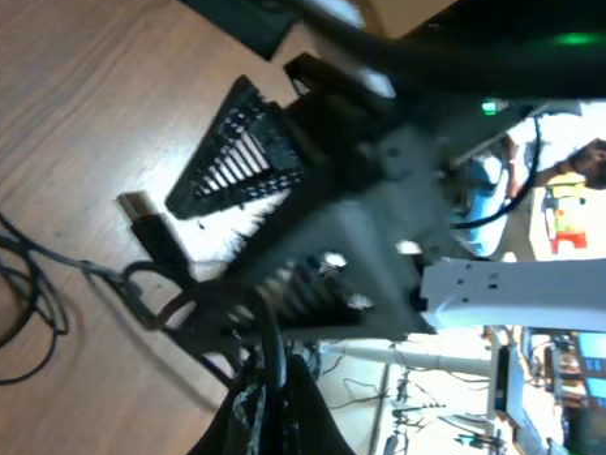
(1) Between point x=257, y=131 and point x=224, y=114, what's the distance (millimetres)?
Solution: 18 millimetres
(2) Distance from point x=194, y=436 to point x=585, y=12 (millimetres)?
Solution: 415 millimetres
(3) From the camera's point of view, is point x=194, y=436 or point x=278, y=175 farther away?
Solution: Point x=194, y=436
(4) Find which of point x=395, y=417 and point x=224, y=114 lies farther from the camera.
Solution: Point x=395, y=417
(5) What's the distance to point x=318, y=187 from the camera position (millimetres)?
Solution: 117 millimetres
